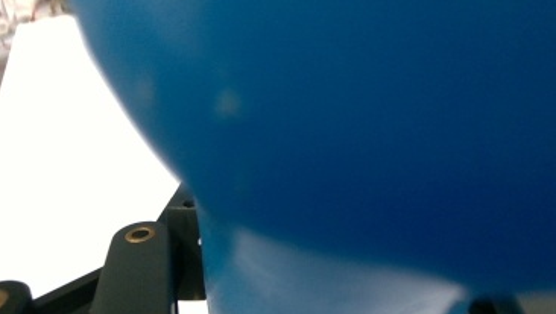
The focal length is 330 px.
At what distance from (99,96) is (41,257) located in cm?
18.3

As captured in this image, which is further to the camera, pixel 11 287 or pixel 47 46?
pixel 47 46

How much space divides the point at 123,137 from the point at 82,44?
0.246 m

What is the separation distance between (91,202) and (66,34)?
0.368m

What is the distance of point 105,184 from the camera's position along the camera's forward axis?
0.733 ft

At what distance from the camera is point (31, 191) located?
8.68 inches

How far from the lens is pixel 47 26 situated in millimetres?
490

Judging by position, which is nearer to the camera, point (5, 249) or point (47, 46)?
point (5, 249)

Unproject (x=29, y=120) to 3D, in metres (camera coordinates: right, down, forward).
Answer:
(-0.223, -0.033, 0.289)

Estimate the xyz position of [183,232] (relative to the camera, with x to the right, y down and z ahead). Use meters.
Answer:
(-0.025, 0.020, 0.086)

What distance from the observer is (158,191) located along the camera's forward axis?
0.215 metres

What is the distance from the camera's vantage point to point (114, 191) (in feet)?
0.712

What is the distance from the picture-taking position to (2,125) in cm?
28.5

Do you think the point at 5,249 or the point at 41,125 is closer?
the point at 5,249

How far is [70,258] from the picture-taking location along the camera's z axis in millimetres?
179

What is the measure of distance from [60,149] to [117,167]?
6.1cm

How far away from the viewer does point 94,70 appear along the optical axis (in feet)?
1.190
